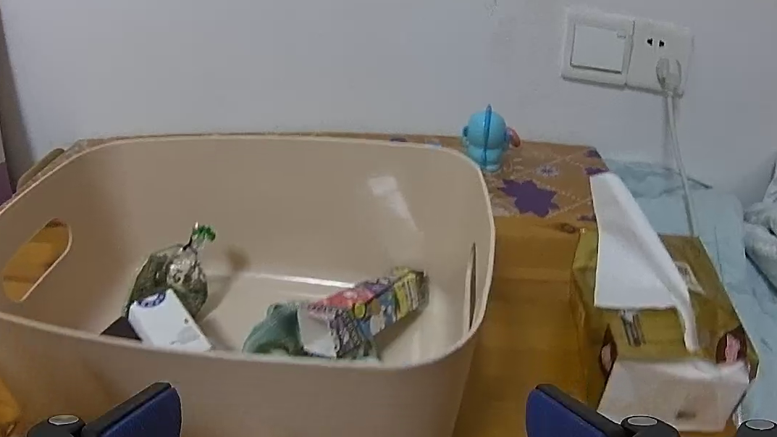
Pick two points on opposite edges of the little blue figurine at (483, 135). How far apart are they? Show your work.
Real size ≈ 5.5 cm
Edge pixels: (468, 120), (503, 155)
Size in the image = √((503 − 468)² + (155 − 120)²) = 49 px
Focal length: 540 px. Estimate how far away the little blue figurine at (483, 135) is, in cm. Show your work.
Distance from the camera = focal length × real size ÷ size in the image = 540 × 5.5 ÷ 49 = 60.6 cm
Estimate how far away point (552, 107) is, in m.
0.633
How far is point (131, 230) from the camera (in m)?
0.416
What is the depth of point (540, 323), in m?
0.380
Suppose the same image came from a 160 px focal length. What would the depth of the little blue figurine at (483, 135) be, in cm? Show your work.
Distance from the camera = focal length × real size ÷ size in the image = 160 × 5.5 ÷ 49 = 18.0 cm
